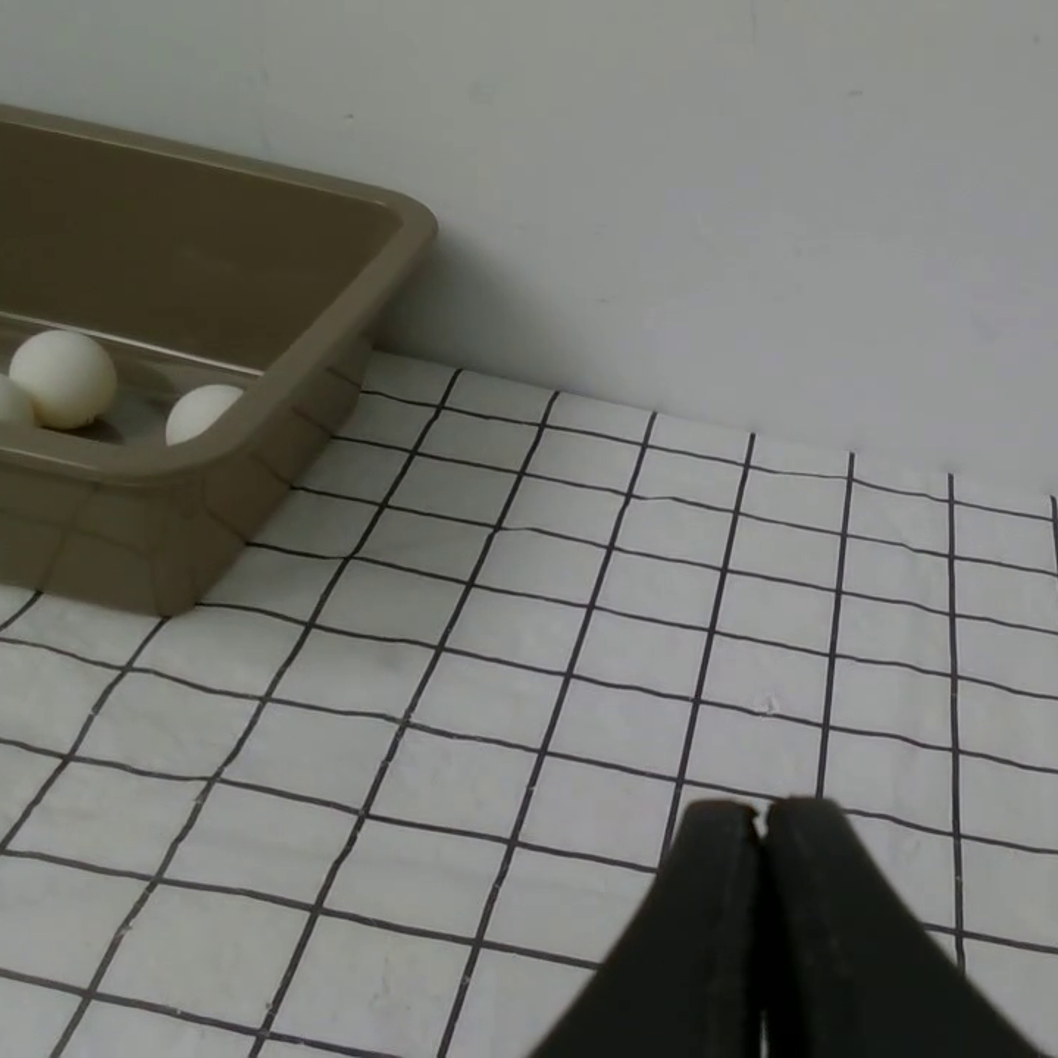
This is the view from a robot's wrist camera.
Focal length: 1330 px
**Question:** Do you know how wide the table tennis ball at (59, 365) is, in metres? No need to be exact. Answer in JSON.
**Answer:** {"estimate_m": 0.04}

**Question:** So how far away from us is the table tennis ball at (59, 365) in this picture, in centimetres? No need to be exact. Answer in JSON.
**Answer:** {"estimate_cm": 54}

